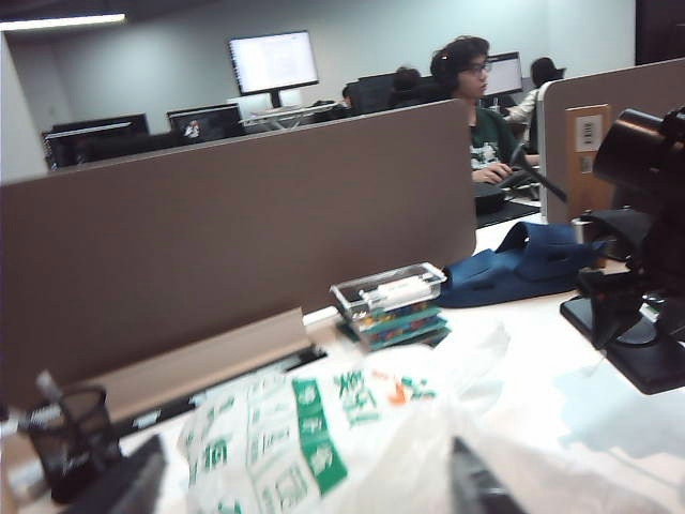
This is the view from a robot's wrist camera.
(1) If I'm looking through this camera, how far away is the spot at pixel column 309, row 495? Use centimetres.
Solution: Close to 30.7 cm.
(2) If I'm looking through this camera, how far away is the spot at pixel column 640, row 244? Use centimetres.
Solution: Close to 42.4 cm.
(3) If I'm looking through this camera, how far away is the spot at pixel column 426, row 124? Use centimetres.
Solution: Close to 89.7 cm.
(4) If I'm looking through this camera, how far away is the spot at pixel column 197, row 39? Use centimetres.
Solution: Close to 449.7 cm.
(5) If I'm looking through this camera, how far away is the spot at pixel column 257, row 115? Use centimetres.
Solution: Close to 413.6 cm.
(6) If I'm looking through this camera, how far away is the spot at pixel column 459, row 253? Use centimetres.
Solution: Close to 100.2 cm.
